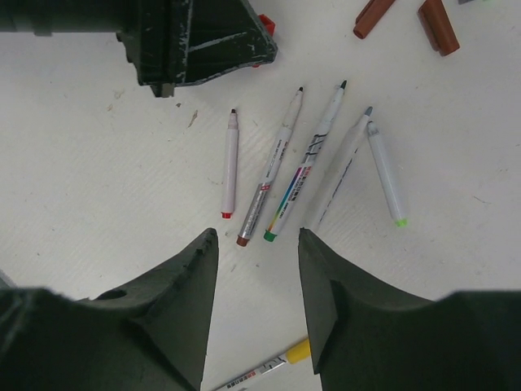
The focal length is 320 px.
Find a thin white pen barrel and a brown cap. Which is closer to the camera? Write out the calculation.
Thin white pen barrel: pixel (232, 134), depth ≈ 25.0 cm
Brown cap: pixel (436, 24), depth ≈ 21.8 cm
Depths: 21.8 < 25.0
Closer to the camera: brown cap
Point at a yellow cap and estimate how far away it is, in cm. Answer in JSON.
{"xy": [301, 350], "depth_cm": 25.8}
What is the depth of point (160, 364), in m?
0.068
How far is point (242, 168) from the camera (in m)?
0.256
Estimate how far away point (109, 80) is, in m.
0.262
